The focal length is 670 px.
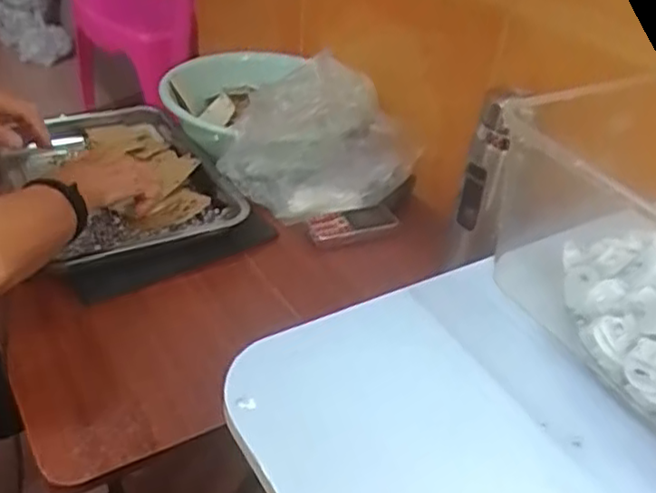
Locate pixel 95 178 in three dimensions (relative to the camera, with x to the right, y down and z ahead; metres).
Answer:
(-0.264, -0.077, 0.766)

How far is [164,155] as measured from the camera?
100.7cm

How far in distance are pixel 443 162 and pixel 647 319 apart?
2.218 ft

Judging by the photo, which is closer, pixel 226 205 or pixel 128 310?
pixel 128 310

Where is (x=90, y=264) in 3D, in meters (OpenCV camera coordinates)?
(-0.260, 0.019, 0.736)

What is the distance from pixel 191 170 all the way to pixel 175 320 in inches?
11.25

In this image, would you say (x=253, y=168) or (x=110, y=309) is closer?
(x=110, y=309)

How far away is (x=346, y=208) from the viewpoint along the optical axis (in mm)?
929

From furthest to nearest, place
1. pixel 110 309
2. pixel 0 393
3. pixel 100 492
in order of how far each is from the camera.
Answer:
pixel 100 492 > pixel 0 393 > pixel 110 309

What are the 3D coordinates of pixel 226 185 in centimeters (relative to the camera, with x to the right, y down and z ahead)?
(-14.1, -8.5, 93.4)

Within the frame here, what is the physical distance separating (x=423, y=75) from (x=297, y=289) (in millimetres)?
434

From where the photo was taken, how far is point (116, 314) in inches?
29.73

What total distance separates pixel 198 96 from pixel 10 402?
64.9cm

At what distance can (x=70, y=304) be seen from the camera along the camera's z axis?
0.729 m

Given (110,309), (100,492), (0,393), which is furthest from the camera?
(100,492)

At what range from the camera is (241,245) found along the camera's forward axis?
85.4cm

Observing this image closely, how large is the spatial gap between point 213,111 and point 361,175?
0.993ft

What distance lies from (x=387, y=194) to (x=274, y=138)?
0.171 m

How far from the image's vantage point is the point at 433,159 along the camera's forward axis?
1060 millimetres

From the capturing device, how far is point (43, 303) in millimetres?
714

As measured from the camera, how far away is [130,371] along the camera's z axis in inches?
28.60

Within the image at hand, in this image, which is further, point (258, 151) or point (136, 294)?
point (258, 151)

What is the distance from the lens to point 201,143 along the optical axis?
3.065 ft
